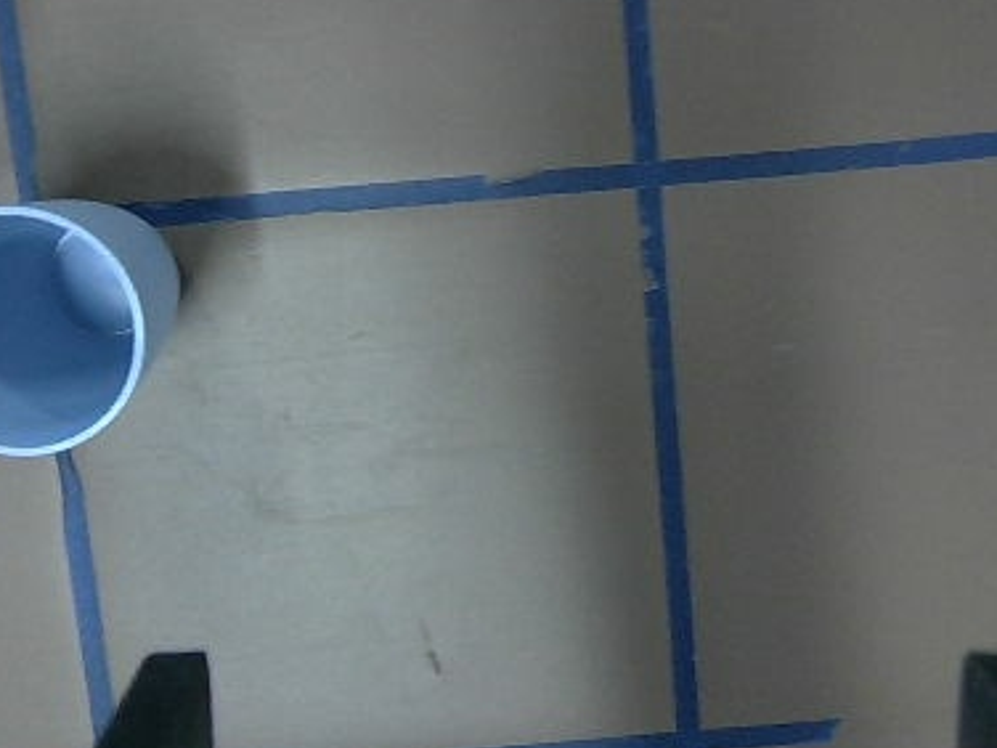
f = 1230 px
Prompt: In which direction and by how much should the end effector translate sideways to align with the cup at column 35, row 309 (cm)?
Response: Left by 18.6 cm

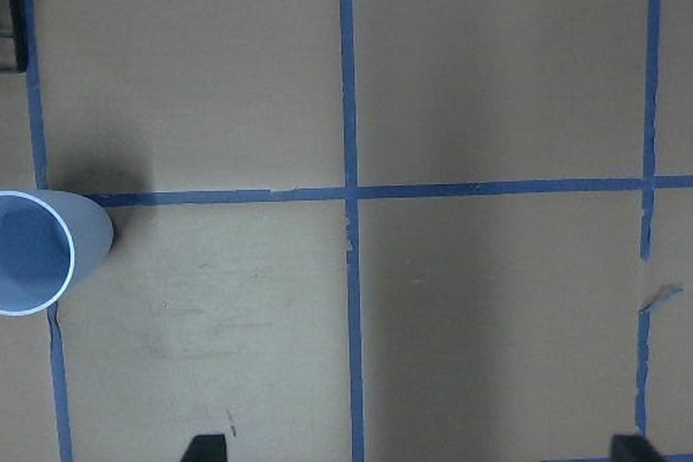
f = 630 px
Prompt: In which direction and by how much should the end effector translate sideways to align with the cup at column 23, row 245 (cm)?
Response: Left by 26.9 cm

